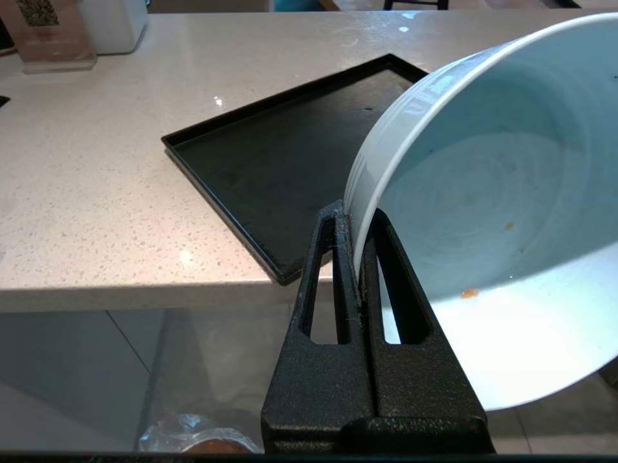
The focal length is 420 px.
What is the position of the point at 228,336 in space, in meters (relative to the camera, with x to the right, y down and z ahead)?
(-0.225, 0.297, 1.181)

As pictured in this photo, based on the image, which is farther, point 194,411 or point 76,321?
point 194,411

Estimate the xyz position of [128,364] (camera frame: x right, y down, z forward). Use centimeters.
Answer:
(-38.4, 28.4, 89.2)

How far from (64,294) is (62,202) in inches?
4.04

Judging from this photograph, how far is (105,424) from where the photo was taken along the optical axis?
0.791 m

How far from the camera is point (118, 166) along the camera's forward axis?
0.441 metres

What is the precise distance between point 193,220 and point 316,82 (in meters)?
0.258

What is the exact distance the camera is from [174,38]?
2.140 feet

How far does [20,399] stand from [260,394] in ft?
2.004

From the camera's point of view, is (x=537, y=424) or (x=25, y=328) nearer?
(x=25, y=328)

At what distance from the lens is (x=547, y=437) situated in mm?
1009

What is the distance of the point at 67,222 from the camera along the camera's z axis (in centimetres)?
38.6

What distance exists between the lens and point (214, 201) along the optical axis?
391 mm

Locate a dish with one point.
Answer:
[546,211]

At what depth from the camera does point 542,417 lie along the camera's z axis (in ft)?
3.409

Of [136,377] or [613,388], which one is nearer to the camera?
[136,377]

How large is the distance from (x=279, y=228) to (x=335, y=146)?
0.440ft

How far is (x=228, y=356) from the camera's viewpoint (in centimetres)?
114.0
